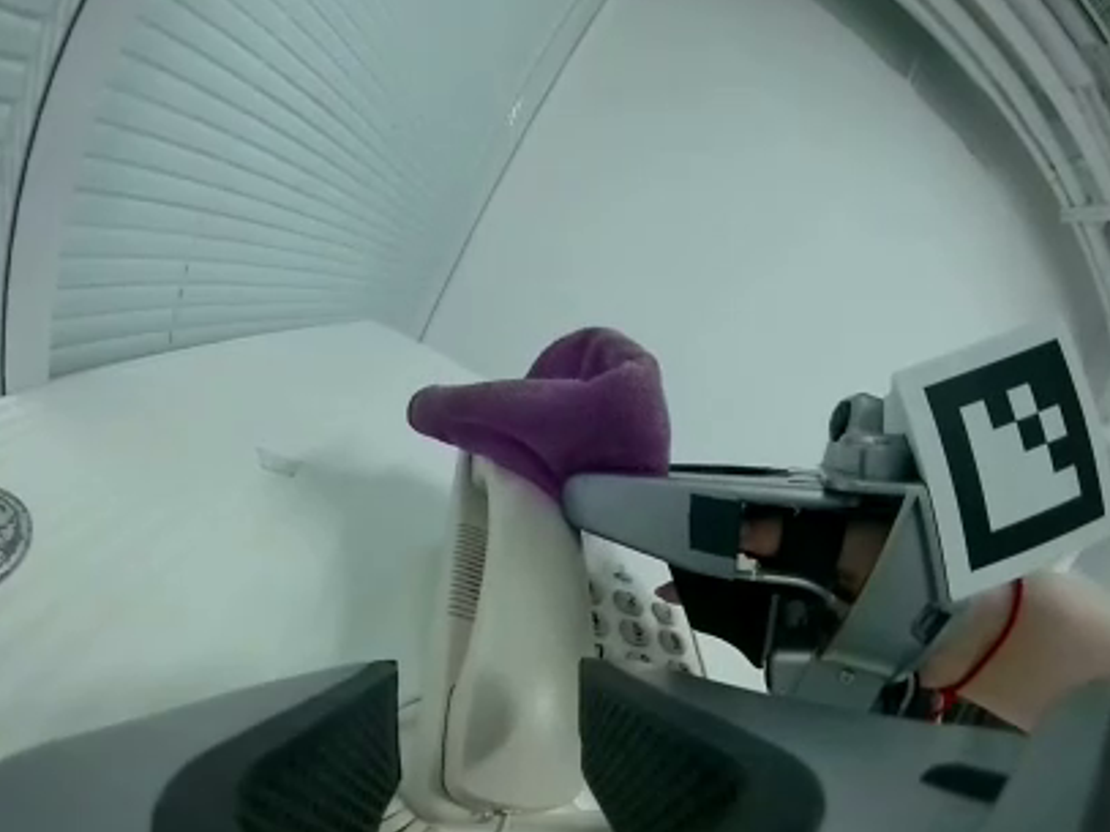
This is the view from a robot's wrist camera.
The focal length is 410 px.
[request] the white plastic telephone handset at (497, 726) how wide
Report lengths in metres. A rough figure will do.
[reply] 0.06 metres or so.
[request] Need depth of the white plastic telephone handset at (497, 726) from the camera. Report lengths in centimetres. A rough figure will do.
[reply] It's about 12 centimetres away.
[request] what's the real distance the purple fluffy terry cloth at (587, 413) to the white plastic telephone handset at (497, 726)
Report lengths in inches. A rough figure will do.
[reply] Straight line: 5 inches.
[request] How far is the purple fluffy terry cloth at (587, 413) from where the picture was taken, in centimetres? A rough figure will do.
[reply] Depth: 16 centimetres.
